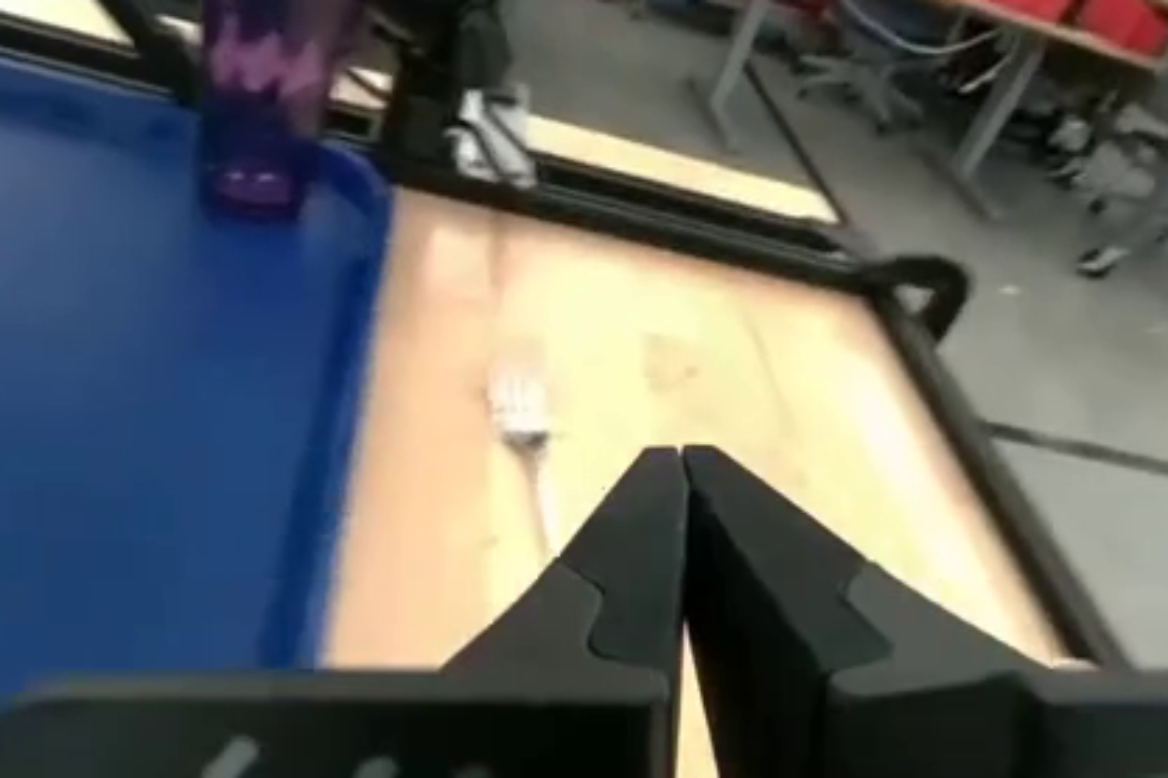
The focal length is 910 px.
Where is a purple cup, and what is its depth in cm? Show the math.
Pixel: (261, 57)
Opposite edges: (203, 60), (345, 60)
Apparent span = 345 - 203 = 142 px
Real span ≈ 7.4 cm
Depth = focal length * real span / apparent span = 910 * 7.4 / 142 = 47.4 cm
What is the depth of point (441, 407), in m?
0.45
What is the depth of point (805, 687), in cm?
6.1
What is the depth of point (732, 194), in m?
0.76
